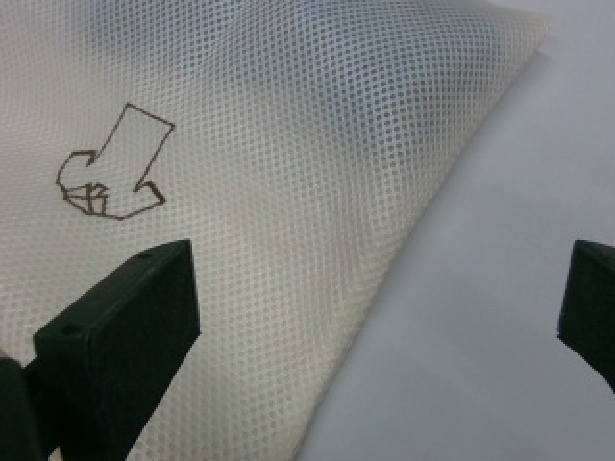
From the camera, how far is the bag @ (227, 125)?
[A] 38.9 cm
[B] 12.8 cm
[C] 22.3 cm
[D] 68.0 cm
C
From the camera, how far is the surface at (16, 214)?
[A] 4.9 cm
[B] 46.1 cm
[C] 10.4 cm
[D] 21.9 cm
D
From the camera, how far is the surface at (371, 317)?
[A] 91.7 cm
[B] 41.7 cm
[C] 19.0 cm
C
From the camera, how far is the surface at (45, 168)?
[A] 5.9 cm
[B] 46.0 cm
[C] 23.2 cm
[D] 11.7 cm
C
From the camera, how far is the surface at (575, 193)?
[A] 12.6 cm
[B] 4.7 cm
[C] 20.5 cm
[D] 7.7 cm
C
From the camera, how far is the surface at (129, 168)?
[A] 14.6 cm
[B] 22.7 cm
B
